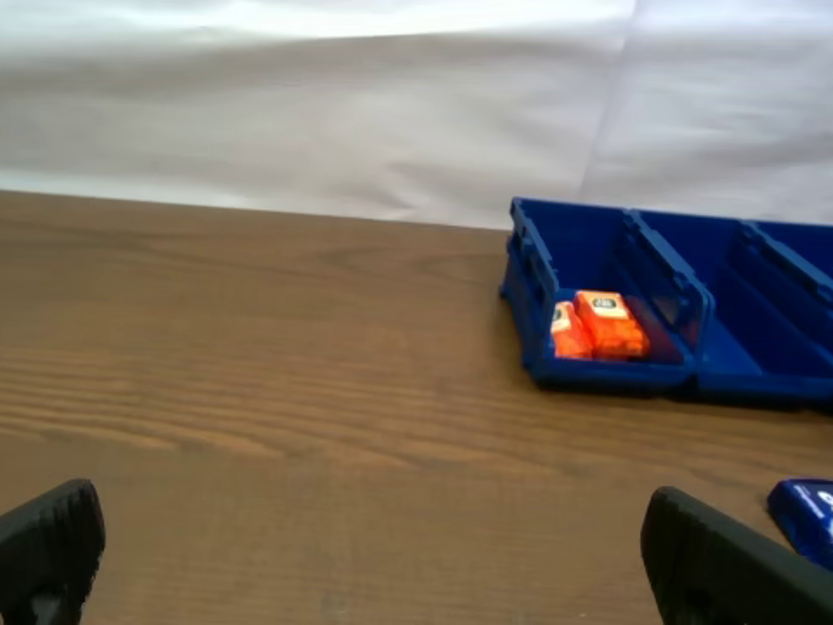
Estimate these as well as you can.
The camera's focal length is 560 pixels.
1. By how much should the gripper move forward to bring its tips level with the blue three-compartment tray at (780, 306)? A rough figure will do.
13 in more.
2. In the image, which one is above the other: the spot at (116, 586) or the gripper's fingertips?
The gripper's fingertips appear above the spot at (116, 586) in the image.
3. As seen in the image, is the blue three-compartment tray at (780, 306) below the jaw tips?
No.
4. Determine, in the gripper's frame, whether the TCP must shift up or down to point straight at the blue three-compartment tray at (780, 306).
You'd move down.
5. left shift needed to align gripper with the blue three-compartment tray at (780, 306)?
No
